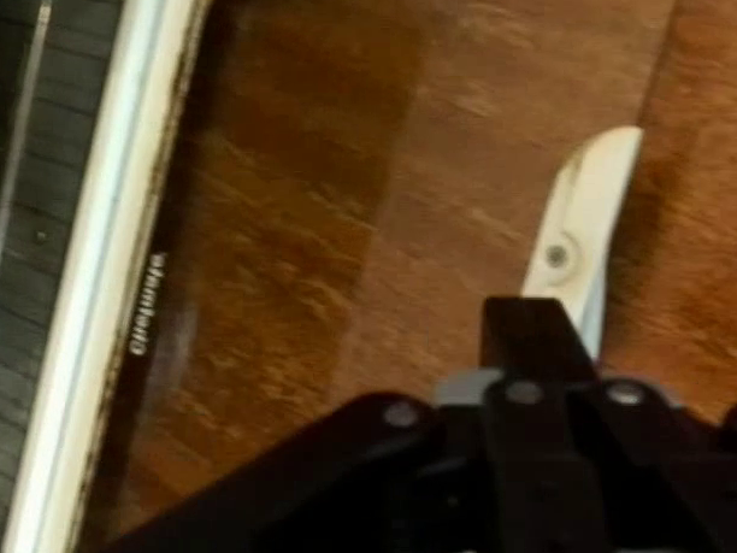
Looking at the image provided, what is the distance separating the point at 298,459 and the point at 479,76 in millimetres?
190

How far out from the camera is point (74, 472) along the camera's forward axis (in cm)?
31.5

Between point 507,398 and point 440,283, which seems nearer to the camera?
point 507,398

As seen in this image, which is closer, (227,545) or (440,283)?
(227,545)

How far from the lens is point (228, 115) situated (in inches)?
12.59

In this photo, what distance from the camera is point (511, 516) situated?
0.093 m

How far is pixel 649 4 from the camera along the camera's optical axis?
9.88 inches

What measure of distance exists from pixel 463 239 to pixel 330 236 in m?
0.048

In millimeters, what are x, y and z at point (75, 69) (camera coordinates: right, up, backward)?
(-110, 77, -328)

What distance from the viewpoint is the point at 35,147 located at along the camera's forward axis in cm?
33.7

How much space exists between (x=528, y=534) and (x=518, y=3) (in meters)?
0.212

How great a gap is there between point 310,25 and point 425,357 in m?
0.121

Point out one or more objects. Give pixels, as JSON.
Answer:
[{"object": "glass door", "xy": [352, 163]}]

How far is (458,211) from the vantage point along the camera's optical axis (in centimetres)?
27.7

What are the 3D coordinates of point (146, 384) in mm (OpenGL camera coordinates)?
(-85, -41, -337)

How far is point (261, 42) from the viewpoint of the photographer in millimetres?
314

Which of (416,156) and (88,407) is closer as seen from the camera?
(416,156)

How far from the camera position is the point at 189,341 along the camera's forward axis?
0.327m
